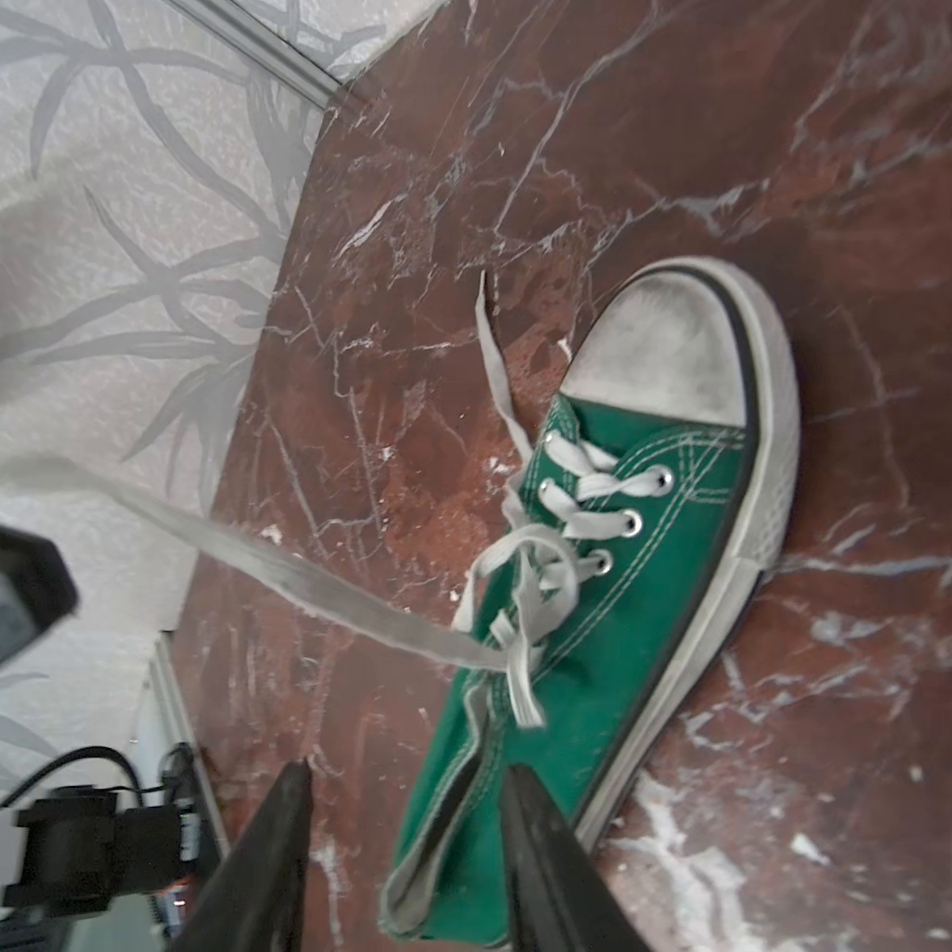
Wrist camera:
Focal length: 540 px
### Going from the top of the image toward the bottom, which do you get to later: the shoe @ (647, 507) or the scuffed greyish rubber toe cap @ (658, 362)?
The shoe

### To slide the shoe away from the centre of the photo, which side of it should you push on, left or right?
Left

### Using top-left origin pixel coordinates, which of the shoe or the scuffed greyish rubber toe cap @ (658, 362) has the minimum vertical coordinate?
The scuffed greyish rubber toe cap

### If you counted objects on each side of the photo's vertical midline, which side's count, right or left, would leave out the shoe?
Left

